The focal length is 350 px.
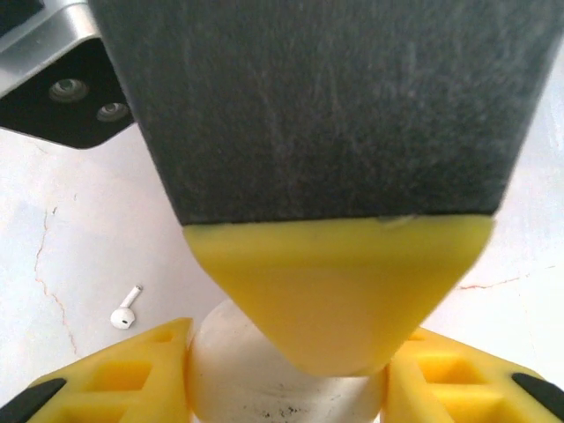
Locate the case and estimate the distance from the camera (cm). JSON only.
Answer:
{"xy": [256, 388], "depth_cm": 7.1}

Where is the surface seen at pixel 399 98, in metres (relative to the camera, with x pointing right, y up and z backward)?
(0.012, 0.011, -0.035)

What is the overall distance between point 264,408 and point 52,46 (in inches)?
3.72

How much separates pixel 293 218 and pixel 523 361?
0.669ft

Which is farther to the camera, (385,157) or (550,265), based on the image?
(550,265)

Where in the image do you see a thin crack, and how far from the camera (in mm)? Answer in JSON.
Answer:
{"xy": [61, 306], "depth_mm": 284}

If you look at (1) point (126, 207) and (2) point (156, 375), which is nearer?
(2) point (156, 375)

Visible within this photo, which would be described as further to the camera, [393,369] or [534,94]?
[393,369]

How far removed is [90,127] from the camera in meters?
0.111

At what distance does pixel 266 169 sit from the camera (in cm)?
3.9

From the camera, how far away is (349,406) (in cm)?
7.1

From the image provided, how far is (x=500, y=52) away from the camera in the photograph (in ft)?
0.108

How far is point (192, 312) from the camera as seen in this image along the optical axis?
247mm

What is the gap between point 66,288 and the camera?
0.290m

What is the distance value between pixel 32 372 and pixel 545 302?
0.356 metres

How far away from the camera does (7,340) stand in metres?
0.287

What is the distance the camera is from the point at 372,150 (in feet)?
0.120

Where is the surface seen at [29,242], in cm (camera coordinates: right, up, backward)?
(-24.0, -3.0, -32.5)

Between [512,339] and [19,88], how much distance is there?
236mm
